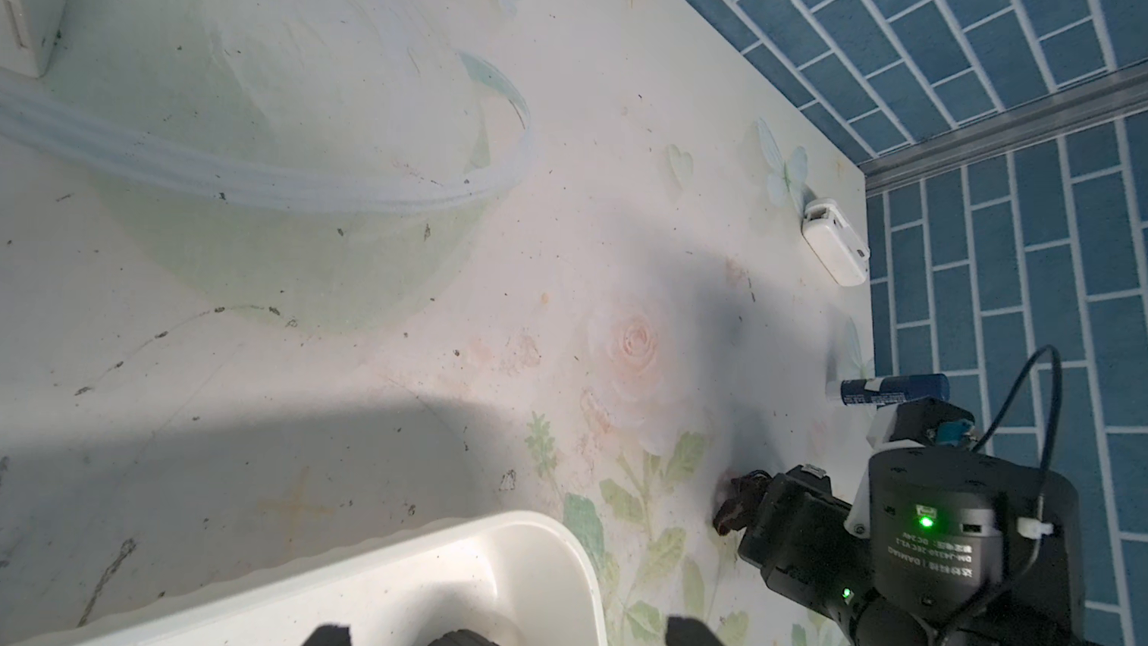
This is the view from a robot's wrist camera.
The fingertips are 15.3 centimetres off the table.
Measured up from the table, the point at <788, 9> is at 3.3 centimetres.
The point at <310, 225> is 0.0 centimetres above the table.
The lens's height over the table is 23.4 centimetres.
